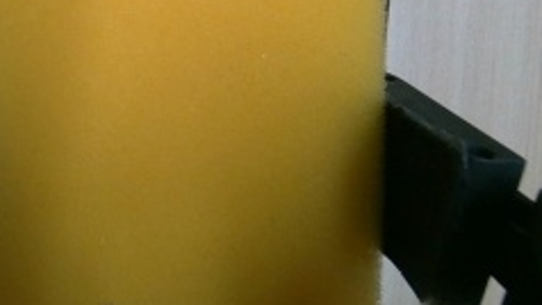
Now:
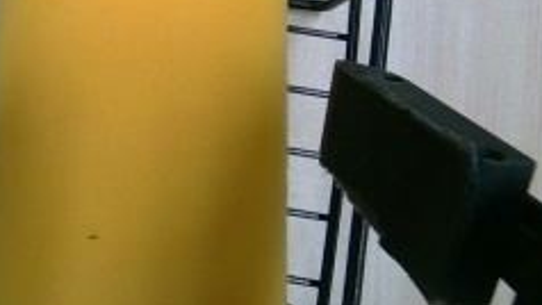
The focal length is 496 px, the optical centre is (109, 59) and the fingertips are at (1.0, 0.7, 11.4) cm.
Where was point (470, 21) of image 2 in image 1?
[466, 20]
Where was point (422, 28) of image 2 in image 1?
[417, 24]
